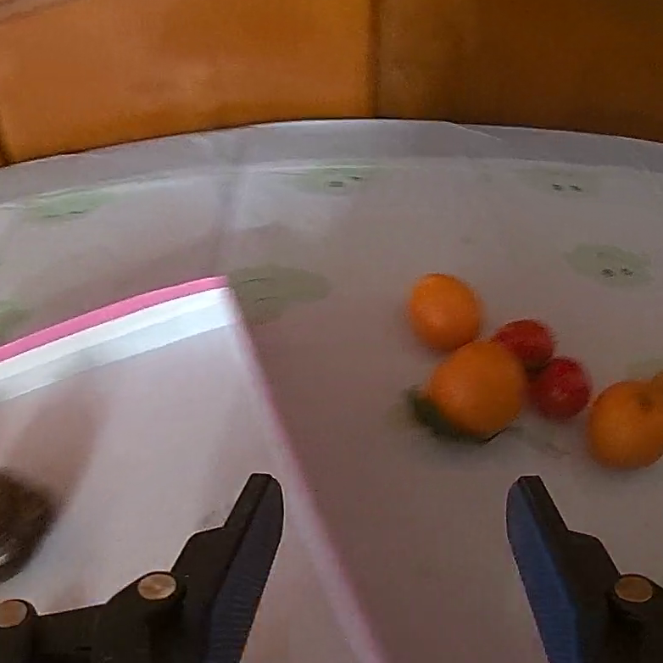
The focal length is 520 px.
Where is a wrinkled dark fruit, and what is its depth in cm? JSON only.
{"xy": [3, 520], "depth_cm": 15.2}
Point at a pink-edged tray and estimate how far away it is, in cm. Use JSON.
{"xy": [140, 409], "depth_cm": 21.9}
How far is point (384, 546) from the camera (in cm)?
19.1
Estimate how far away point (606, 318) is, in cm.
28.5
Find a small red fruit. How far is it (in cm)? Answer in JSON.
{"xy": [559, 393], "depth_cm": 22.4}
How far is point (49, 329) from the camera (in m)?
0.21
